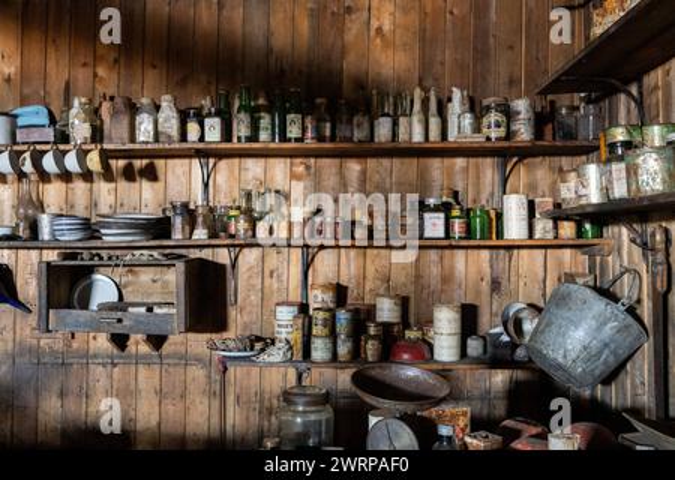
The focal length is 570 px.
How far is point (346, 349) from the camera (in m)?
2.029
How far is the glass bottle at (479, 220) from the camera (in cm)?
209.4
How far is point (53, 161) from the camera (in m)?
2.135
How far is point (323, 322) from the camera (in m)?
2.021
